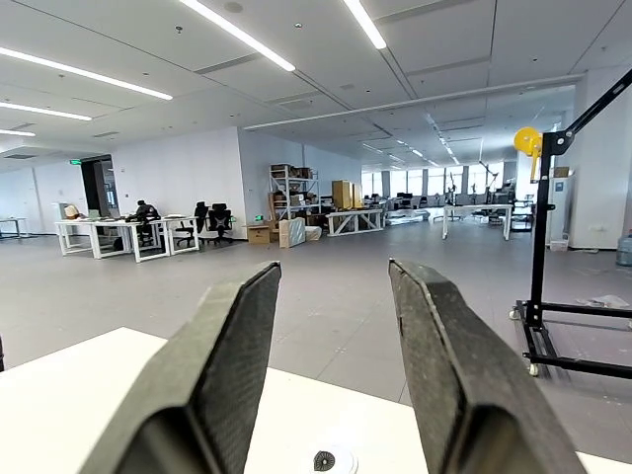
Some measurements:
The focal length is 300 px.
**What distance separates the spot at x=451, y=301 from the camera?**
0.066 m

**Camera distance of the spot at x=103, y=345?**
0.625 m

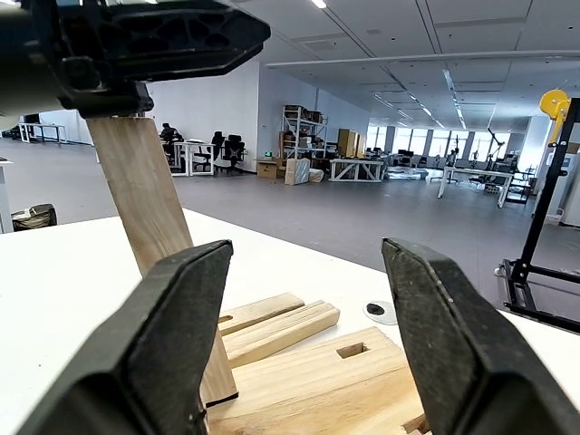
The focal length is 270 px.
**What distance separates the spot at x=77, y=285 from the camera?**
0.402 m

**Camera distance of the leg at pixel x=149, y=204?**
0.140 m

